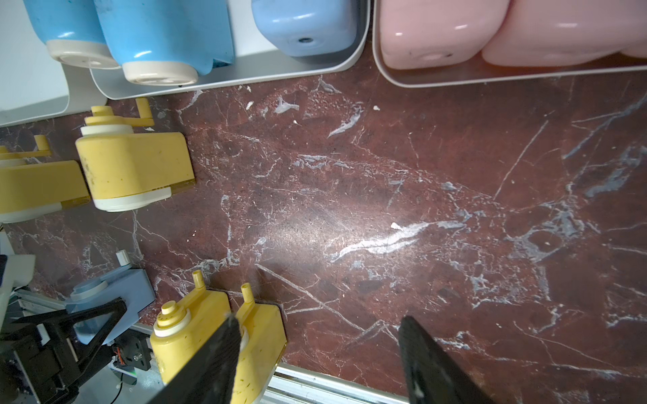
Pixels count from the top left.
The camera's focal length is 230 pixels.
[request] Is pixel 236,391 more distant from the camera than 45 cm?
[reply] No.
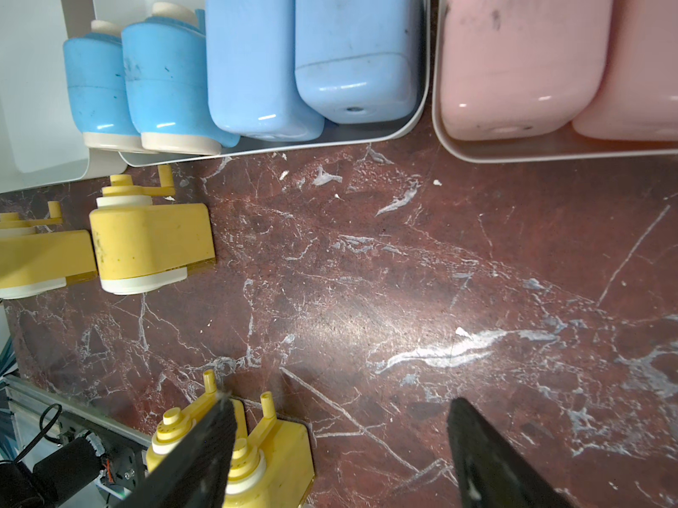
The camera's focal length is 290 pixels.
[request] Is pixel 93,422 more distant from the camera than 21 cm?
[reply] Yes.
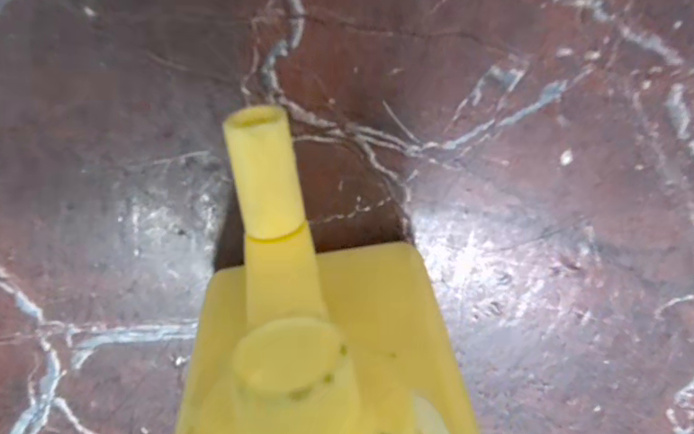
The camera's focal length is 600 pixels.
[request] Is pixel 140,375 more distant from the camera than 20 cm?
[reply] No.
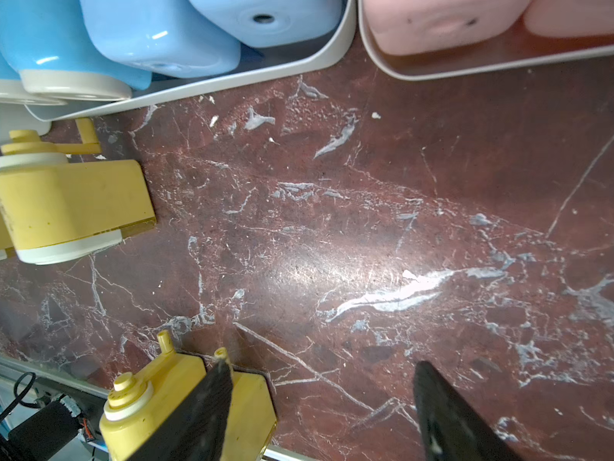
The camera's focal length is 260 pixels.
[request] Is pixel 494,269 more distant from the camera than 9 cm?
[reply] Yes.
